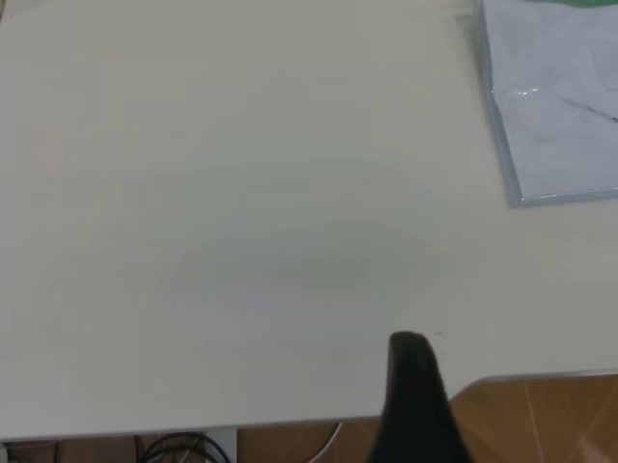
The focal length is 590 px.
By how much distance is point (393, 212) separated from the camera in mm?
522

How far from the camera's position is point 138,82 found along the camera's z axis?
1.931ft

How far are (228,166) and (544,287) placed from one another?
0.294m

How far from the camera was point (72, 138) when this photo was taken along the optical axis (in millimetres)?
562

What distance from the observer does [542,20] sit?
0.597 metres

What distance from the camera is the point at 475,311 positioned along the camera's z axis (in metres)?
0.481

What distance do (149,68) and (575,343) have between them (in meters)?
0.465

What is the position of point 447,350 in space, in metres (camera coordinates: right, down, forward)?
(0.104, 0.089, 0.468)

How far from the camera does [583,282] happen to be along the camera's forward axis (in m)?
0.490

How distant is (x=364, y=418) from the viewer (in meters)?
0.449

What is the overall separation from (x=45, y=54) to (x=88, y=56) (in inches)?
1.74

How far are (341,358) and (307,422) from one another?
0.055m

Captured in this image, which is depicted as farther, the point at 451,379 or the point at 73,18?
the point at 73,18

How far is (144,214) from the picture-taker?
0.526 meters

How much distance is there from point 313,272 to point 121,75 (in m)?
0.286

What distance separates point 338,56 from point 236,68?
103mm

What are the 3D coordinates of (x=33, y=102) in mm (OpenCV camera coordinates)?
(-274, -133, 581)

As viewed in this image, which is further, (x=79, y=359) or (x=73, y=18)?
(x=73, y=18)

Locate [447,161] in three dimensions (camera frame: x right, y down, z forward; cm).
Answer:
(12.1, -7.1, 54.4)

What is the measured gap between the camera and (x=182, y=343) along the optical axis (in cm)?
47.5
